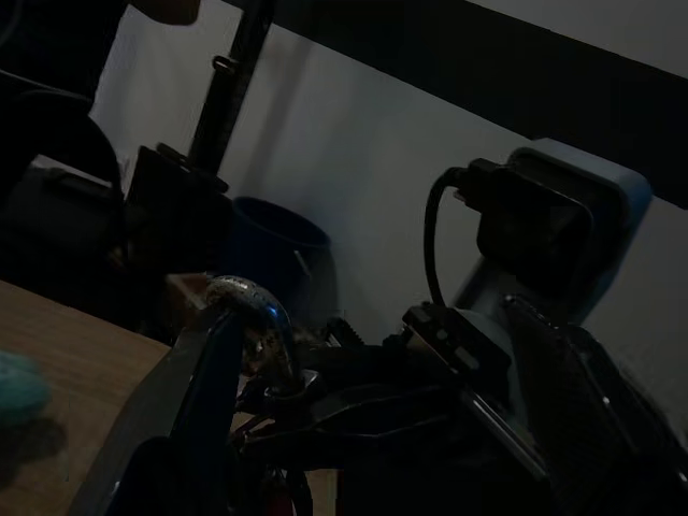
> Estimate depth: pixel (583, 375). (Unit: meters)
0.076 m
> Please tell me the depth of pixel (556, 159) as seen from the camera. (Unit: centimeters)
16.1 cm
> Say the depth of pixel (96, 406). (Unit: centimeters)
28.3 cm
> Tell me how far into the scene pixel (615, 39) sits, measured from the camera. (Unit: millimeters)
919 mm
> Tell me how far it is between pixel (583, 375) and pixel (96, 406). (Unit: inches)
12.0 in
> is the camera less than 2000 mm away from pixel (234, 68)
yes
